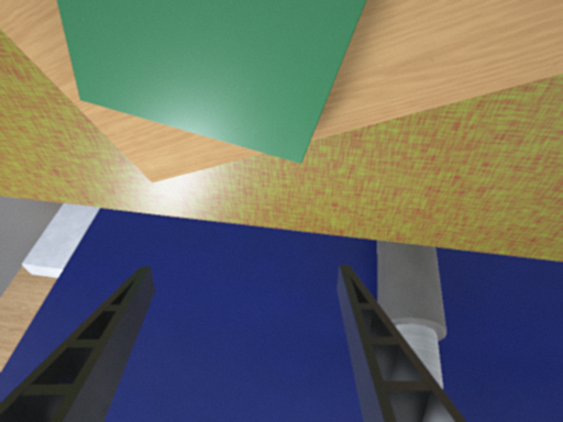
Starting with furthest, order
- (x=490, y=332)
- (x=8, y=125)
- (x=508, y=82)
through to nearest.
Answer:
1. (x=490, y=332)
2. (x=8, y=125)
3. (x=508, y=82)

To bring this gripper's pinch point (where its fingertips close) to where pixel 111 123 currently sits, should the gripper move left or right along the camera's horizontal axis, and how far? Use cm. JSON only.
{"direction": "left", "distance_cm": 13.7}

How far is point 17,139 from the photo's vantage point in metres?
0.36

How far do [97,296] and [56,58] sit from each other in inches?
18.03

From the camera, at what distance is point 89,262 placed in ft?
2.21

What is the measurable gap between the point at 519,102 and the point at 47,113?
37.7cm

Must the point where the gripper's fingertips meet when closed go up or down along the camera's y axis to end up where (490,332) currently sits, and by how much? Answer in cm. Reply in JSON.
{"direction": "down", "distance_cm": 16.9}

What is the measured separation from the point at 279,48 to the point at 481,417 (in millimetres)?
549

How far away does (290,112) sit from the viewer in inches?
9.93

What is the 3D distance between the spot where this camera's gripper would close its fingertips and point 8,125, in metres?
0.35

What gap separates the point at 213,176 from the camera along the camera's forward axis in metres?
0.36

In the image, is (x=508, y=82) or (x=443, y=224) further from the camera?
(x=443, y=224)

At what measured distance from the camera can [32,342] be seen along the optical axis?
581 mm

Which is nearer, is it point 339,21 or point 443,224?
point 339,21

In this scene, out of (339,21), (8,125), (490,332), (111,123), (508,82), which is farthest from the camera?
(490,332)

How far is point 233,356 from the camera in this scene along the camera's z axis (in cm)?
56.3

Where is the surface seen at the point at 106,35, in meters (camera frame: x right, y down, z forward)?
(-0.109, -0.109, 0.229)

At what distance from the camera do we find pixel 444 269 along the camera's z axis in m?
0.65

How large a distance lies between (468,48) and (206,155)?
21.9cm

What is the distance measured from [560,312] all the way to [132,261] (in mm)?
730

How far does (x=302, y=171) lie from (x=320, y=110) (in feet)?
0.30

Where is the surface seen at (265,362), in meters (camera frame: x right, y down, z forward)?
(-0.024, 0.228, 0.557)

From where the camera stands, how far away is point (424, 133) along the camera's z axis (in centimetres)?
28.3

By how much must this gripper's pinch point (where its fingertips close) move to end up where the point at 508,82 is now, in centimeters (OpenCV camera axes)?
(16.0, -10.5, 12.2)

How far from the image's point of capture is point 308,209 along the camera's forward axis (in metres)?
0.37

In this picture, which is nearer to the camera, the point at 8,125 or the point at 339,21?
the point at 339,21

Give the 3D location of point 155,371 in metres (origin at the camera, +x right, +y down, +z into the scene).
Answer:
(-0.187, 0.240, 0.550)
